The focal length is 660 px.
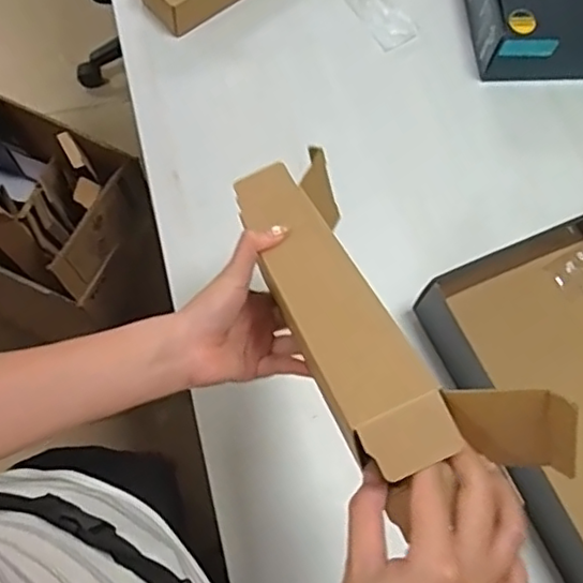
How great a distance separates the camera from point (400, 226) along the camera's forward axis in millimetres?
916

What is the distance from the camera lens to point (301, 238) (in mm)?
525

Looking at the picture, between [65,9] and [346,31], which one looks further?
[65,9]

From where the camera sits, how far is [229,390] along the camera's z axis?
0.680 metres

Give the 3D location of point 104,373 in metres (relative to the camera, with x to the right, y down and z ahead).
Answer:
(-0.122, 0.053, 0.429)

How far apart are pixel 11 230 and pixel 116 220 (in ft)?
0.489

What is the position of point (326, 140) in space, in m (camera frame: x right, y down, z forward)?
(0.046, -0.201, 0.892)

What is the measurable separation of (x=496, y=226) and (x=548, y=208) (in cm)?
6.6

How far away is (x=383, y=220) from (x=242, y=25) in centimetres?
31.8

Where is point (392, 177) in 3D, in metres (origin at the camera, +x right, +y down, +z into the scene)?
(0.137, -0.154, 0.903)

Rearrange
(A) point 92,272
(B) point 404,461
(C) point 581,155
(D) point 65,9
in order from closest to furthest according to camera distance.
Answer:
(B) point 404,461 < (C) point 581,155 < (A) point 92,272 < (D) point 65,9

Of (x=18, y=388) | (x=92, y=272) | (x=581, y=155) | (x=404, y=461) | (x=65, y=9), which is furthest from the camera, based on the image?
(x=65, y=9)

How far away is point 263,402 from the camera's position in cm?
67.7

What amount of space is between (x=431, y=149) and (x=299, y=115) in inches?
7.13

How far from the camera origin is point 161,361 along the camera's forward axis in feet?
1.447

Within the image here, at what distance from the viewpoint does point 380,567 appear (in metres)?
0.319

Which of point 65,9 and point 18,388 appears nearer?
point 18,388

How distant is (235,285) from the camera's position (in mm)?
455

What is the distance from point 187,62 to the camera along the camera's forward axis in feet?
2.792

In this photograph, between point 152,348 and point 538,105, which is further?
point 538,105

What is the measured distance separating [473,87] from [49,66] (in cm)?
133.8

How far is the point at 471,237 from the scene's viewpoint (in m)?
0.892

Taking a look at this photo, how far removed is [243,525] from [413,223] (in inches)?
18.49
